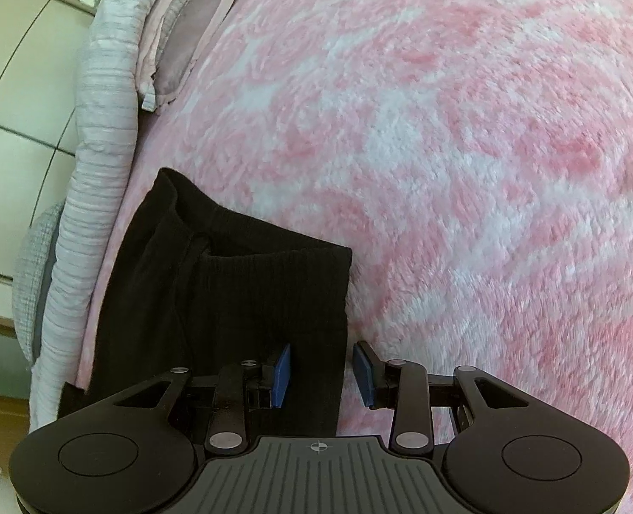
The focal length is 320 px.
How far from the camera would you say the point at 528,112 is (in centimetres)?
12.4

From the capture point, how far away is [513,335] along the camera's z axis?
0.11m

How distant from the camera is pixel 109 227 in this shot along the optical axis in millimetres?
529

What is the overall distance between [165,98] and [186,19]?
0.19 meters

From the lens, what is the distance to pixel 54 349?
50.2 cm

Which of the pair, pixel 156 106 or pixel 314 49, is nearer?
pixel 314 49

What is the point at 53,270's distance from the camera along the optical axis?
1.641 ft

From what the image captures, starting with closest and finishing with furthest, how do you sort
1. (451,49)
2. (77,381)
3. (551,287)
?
(551,287) < (451,49) < (77,381)

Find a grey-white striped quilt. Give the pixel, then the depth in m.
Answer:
(94, 200), 0.484 m

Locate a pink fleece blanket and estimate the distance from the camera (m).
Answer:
[447, 170], 0.150 m

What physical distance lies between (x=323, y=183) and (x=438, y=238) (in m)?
0.09

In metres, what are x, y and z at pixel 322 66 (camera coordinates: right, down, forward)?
(0.005, -0.174, 0.250)

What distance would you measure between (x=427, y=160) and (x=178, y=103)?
1.684 feet

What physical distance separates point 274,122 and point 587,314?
278 mm

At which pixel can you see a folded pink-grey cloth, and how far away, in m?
[179, 51], 0.501 m

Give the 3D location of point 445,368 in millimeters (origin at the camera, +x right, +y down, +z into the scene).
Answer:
(59, 50, 128)

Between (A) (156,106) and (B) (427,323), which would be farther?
(A) (156,106)

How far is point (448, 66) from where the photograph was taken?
0.16 metres

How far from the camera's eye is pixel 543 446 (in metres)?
0.04

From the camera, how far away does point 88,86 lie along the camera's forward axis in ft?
1.31
